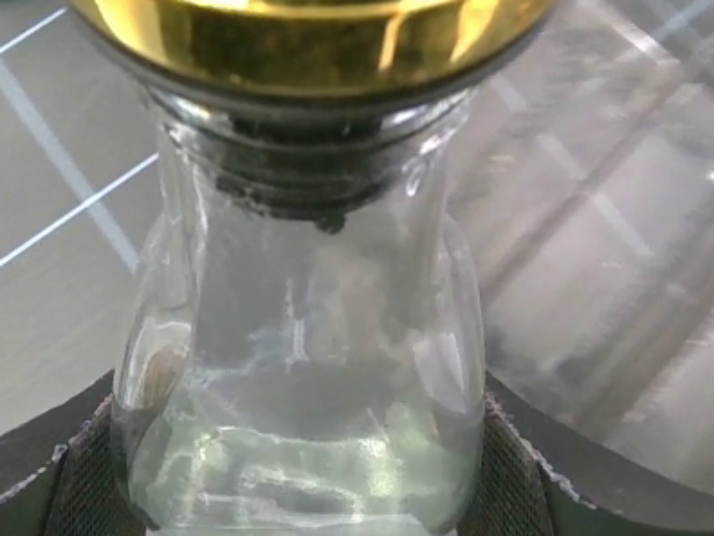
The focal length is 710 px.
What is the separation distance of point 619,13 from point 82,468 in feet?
1.338

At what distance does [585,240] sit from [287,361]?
322 mm

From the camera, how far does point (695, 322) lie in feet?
1.225

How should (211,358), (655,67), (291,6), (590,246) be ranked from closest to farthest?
(291,6) < (211,358) < (590,246) < (655,67)

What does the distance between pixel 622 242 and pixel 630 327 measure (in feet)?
0.148

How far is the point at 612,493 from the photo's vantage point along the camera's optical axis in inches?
2.99

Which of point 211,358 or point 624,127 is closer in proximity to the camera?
point 211,358

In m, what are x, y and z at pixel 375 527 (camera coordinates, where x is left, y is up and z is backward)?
(-0.002, -0.035, -0.096)

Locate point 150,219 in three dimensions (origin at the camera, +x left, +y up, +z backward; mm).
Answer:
(109, 26, -368)

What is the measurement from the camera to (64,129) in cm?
37.5

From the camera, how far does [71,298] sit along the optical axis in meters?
0.356

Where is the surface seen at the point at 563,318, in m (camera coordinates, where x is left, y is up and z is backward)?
(-0.106, -0.026, -0.370)

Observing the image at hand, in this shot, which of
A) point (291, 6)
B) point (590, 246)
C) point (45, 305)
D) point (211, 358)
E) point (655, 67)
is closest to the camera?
point (291, 6)

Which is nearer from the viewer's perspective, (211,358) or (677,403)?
(211,358)

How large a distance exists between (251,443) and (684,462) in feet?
1.079

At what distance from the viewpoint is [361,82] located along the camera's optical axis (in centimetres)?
5.0

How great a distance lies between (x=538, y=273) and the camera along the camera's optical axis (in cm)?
37.4

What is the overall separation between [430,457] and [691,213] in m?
0.341

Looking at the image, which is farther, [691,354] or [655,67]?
[655,67]

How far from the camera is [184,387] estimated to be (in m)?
0.092

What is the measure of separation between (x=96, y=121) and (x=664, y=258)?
0.312 m

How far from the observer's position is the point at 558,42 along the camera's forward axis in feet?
1.322

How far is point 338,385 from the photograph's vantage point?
0.284ft
